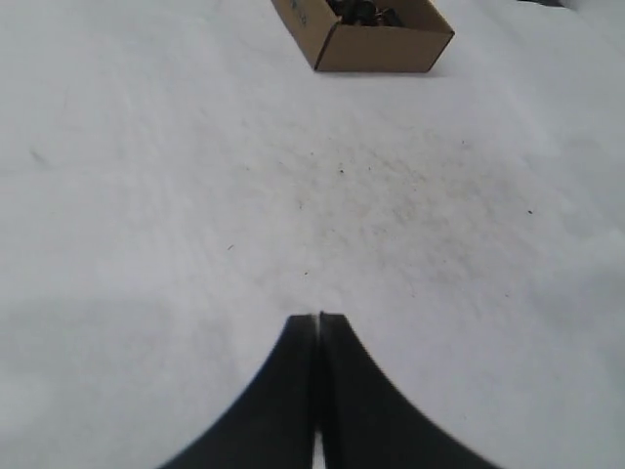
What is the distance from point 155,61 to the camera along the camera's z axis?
371 mm

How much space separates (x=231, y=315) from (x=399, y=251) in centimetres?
13.7

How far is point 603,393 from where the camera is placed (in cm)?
34.1

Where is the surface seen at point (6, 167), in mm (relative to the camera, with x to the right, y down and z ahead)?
(-171, -26, 271)

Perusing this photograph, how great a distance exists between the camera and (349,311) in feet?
0.988

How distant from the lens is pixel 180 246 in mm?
283

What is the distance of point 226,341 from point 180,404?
39 mm

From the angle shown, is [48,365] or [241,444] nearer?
[241,444]

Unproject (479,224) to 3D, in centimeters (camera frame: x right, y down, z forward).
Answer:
(13.7, 0.9, 40.1)

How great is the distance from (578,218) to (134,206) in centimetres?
39.5

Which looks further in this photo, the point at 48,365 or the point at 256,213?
the point at 256,213

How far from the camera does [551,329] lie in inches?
14.12

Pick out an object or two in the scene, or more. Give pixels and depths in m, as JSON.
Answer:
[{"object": "white cloth", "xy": [147, 147], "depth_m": 0.318}]

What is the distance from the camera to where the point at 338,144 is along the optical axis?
1.297ft

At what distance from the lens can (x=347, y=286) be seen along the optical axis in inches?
12.27

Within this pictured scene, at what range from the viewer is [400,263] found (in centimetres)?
34.3

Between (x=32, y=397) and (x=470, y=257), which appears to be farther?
(x=470, y=257)
